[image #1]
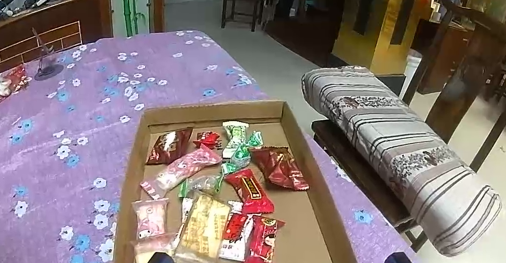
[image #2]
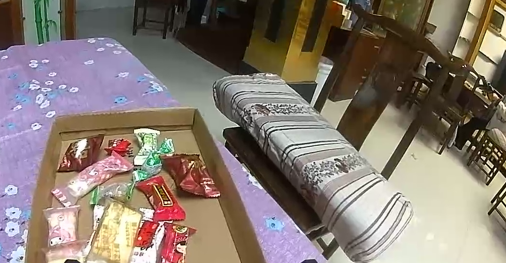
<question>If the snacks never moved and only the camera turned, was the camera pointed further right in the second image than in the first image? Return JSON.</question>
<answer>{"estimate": "yes"}</answer>
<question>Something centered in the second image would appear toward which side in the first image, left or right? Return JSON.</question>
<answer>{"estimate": "right"}</answer>
